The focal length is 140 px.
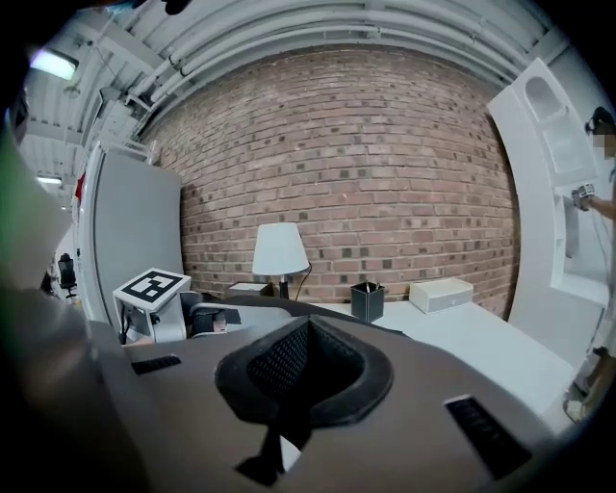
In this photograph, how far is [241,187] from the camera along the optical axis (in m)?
0.706

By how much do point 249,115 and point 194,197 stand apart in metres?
0.624

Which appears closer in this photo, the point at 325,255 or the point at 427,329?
the point at 427,329

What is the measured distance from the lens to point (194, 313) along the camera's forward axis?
0.108m

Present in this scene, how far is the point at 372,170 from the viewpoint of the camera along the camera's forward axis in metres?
0.589

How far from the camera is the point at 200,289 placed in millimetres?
808

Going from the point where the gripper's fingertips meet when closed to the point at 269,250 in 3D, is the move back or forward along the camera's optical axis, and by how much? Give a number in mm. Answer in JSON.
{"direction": "forward", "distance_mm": 373}

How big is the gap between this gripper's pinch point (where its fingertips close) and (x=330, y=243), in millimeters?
550

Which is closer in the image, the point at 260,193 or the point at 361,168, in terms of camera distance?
the point at 361,168

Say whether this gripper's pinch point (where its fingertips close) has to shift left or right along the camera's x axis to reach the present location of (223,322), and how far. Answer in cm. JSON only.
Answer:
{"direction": "left", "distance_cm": 7.0}

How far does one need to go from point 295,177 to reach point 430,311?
0.806 meters

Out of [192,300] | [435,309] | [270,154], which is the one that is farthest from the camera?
[270,154]

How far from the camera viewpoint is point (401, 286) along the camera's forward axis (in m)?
0.596

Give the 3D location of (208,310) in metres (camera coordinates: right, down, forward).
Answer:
(-0.094, 0.061, 0.113)

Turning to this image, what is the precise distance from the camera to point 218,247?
0.755 m

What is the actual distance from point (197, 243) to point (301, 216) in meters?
0.691

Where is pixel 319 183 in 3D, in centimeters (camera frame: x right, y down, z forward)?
(4.5, -28.2, 63.6)

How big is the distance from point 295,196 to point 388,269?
54.2 centimetres

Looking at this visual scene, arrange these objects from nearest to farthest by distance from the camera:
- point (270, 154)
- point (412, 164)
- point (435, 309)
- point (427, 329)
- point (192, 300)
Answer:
point (192, 300) < point (427, 329) < point (435, 309) < point (412, 164) < point (270, 154)

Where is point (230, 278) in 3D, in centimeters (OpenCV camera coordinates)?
(-44.6, 19.1, 75.4)

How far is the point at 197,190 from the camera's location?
76.5 centimetres

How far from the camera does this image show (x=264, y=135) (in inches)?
26.23

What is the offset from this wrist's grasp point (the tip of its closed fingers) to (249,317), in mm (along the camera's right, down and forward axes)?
(-47, 13, 13)

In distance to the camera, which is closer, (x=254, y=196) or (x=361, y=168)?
(x=361, y=168)

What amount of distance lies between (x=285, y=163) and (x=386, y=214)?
0.535 m

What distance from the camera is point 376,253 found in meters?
0.610

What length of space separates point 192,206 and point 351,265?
1025 millimetres
